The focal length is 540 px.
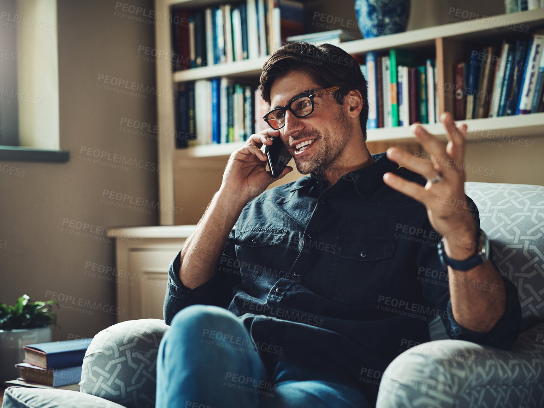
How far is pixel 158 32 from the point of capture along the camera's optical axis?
7.76 feet

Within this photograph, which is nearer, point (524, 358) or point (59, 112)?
point (524, 358)

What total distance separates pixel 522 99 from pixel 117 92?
163cm

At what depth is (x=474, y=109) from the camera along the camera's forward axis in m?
1.73

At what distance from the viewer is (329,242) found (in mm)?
1198

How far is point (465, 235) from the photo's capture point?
32.9 inches

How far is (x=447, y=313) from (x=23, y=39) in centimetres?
207

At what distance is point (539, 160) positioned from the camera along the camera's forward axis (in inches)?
71.8

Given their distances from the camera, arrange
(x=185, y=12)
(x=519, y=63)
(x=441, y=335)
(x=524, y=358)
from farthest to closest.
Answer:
1. (x=185, y=12)
2. (x=519, y=63)
3. (x=441, y=335)
4. (x=524, y=358)

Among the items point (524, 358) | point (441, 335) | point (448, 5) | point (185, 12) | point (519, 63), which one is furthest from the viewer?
point (185, 12)

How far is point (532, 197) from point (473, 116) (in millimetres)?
535

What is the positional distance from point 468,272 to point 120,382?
0.73m

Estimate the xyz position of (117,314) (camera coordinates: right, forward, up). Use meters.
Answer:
(-0.66, 2.30, -0.47)

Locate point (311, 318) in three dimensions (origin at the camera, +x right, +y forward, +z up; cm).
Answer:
(8, 112, -24)

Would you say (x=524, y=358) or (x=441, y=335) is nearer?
(x=524, y=358)

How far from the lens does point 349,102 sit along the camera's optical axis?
1.39m

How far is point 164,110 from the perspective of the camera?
2366 mm

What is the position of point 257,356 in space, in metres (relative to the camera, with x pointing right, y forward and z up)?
(-0.03, 0.98, -0.28)

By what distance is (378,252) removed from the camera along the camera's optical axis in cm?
114

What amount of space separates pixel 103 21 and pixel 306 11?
0.88 meters

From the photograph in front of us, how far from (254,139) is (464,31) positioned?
79cm

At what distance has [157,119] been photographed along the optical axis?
8.12 ft

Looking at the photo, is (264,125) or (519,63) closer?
(519,63)
